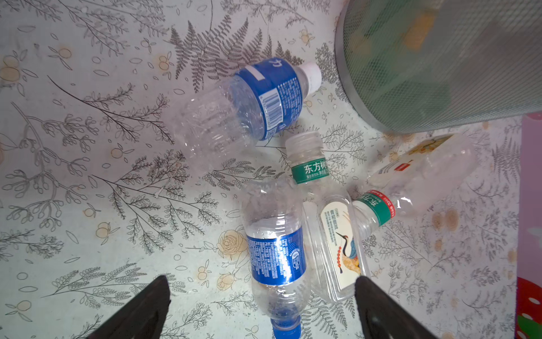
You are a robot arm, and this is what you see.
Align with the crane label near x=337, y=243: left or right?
right
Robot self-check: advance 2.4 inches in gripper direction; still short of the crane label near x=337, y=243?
Yes
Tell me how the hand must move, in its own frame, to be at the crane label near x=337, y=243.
2.9 inches right, 1.9 inches down, 3.0 inches forward
